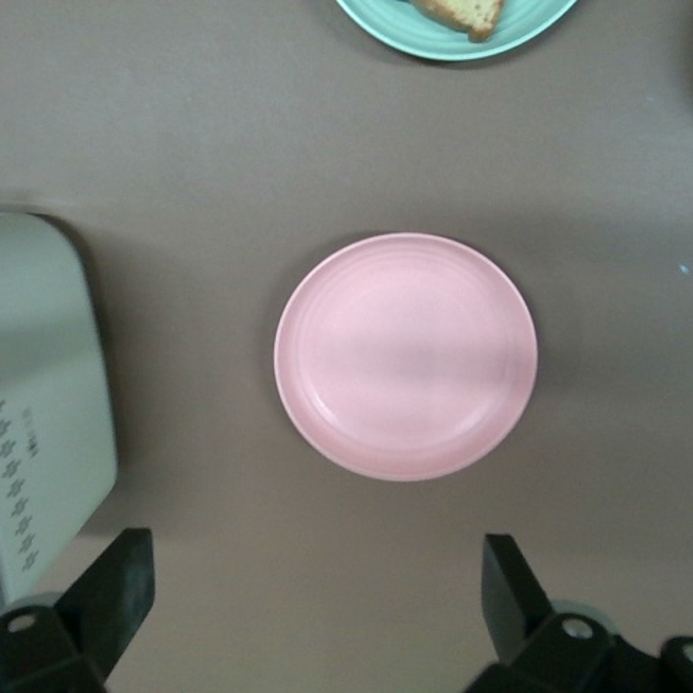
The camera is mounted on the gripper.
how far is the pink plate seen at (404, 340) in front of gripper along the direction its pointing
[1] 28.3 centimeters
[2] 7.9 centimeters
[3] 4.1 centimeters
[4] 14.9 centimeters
[1]
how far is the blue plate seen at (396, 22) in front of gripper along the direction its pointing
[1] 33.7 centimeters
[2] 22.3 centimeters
[2]
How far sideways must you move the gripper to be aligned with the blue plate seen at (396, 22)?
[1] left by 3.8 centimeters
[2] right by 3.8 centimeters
[2]
